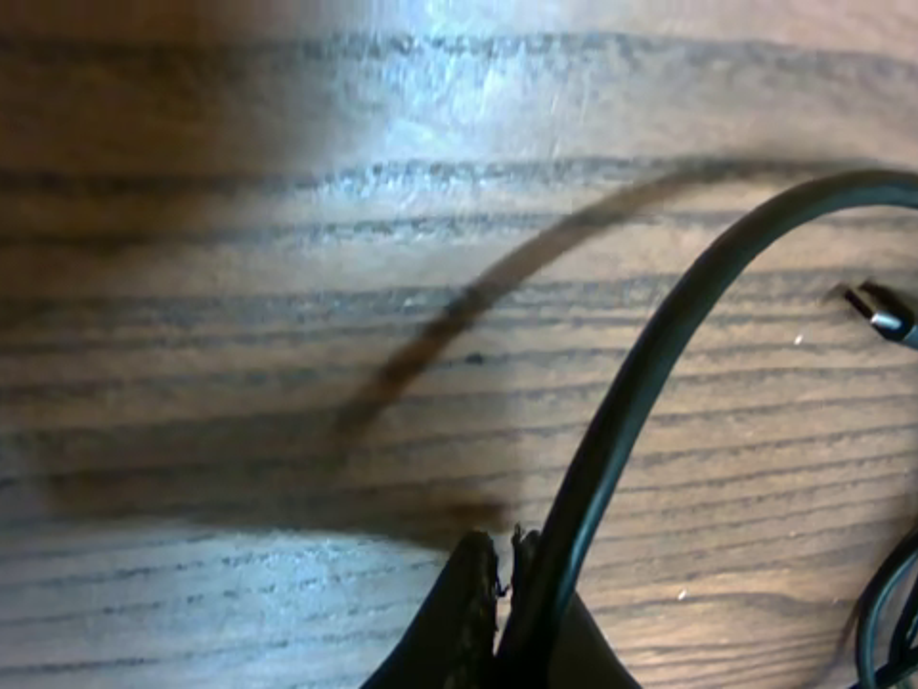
The remaining forward travel before the fingers are even with the small plug at (886, 312) is 1.3 in.
The end effector points straight at the small plug at (886, 312) after shifting 2.7 in to the right and 1.1 in up.
